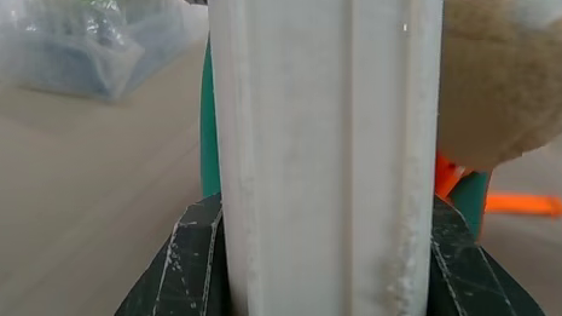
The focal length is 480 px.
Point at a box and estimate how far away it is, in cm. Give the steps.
Pixel: (322, 127)
Edges: (219, 148), (434, 148)
Size in the image = 434 − 219 = 215 px
Physical size ≈ 2.7 cm
Distance = focal length × physical size ÷ size in the image = 480 × 2.7 ÷ 215 = 6.0 cm
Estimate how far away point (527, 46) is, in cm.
13.5
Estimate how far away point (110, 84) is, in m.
0.53
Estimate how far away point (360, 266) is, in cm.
6.2
